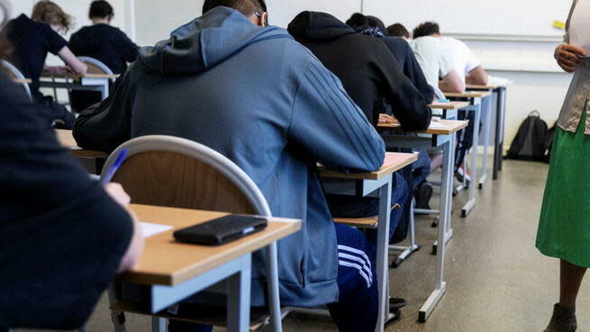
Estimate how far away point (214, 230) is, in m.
0.98
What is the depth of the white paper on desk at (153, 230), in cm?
102.6
